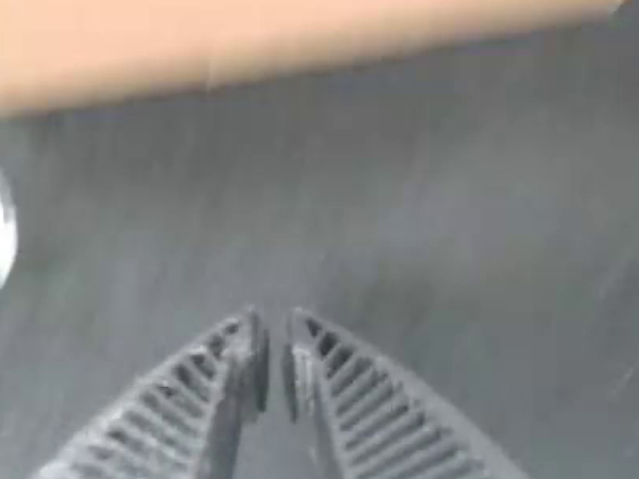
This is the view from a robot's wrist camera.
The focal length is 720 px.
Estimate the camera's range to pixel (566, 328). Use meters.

0.155 m

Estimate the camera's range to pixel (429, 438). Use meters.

0.097 m

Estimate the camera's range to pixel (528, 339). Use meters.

0.154 m

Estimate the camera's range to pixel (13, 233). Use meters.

0.151 m

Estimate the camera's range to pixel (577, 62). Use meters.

0.166 m

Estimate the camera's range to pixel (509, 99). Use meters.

0.163 m

